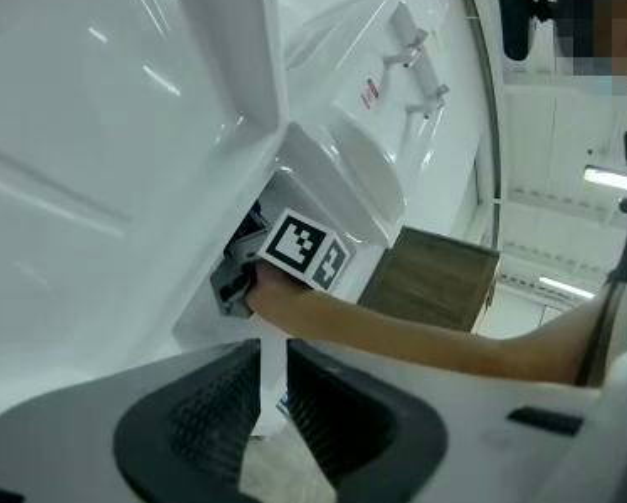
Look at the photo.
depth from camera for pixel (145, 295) around 19.1 centimeters
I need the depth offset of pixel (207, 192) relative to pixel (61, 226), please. around 10.9 centimeters
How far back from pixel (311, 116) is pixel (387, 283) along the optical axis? around 88.8 centimeters
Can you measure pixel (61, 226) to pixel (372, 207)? around 36.2 centimeters
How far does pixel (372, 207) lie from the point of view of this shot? around 37.5 centimeters
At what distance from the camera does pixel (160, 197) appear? around 17.3 centimeters
